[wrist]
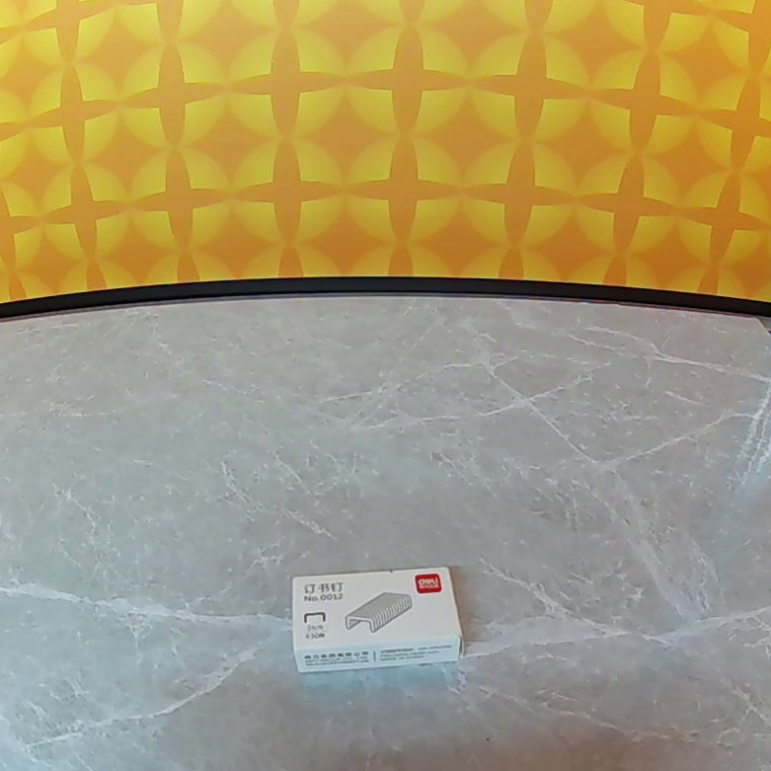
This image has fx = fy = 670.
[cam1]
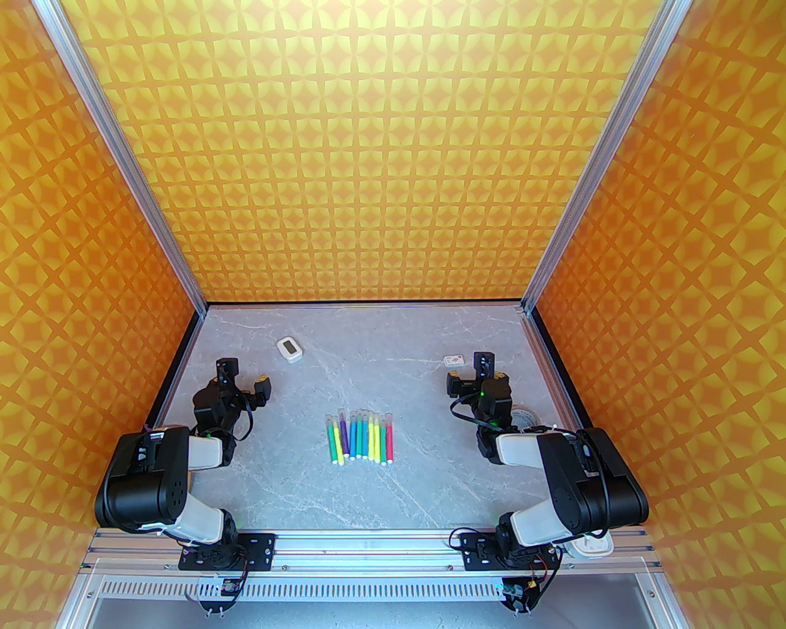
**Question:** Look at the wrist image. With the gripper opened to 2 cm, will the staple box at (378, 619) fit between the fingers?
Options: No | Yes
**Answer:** No

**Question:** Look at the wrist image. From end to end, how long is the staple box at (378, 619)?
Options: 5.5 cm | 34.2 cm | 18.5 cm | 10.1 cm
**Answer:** 5.5 cm

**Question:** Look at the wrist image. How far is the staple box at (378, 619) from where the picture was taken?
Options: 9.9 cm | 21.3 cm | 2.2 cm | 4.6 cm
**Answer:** 21.3 cm

